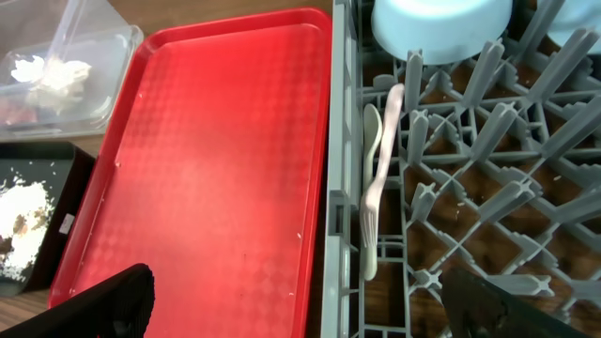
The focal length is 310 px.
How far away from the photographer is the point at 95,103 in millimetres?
430

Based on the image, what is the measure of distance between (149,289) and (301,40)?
1.149ft

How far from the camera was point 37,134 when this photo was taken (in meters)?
0.464

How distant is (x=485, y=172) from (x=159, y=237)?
336 mm

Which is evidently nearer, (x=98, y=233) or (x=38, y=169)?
(x=98, y=233)

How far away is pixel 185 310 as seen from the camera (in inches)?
11.88

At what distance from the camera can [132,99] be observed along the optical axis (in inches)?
16.87

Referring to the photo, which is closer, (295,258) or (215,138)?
(295,258)

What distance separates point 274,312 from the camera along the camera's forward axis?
0.277 m

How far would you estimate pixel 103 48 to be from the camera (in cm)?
42.7

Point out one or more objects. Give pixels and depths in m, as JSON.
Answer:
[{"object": "rack", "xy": [338, 189], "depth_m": 0.197}, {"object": "red tray", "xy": [217, 160], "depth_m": 0.354}]

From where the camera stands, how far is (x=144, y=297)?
0.090m

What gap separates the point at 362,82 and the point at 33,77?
1.864 feet

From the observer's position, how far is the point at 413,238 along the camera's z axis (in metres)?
0.264

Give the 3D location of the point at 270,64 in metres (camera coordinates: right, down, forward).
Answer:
(-0.033, -0.130, 0.381)

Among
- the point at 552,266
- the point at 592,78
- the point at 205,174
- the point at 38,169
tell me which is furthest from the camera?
the point at 38,169

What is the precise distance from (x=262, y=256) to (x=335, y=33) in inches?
8.37

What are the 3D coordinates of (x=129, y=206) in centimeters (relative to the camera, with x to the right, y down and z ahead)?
(-20.4, 4.6, 36.7)
